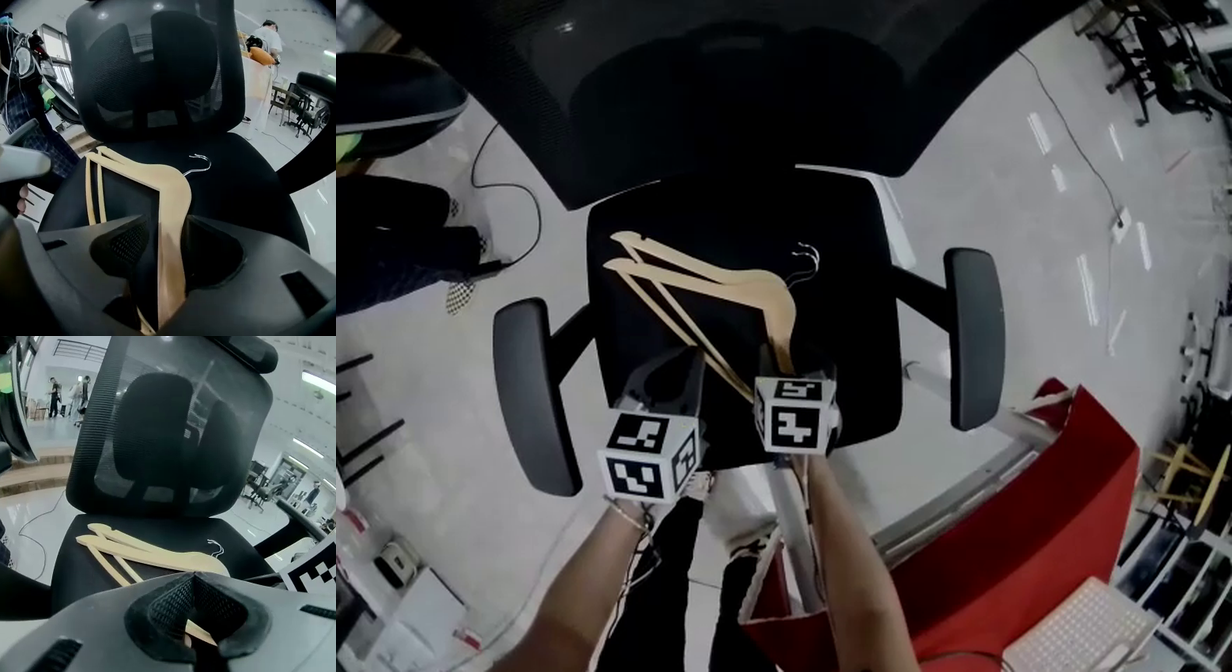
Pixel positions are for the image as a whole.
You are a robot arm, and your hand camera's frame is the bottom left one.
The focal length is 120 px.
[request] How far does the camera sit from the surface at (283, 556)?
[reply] 41.0 inches.
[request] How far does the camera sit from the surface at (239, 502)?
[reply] 82.9 inches.
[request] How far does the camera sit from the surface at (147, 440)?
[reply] 9.3 inches.
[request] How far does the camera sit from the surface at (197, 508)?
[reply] 14.8 inches.
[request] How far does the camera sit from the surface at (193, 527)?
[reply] 13.5 inches.
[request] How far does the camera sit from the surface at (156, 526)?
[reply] 12.5 inches.
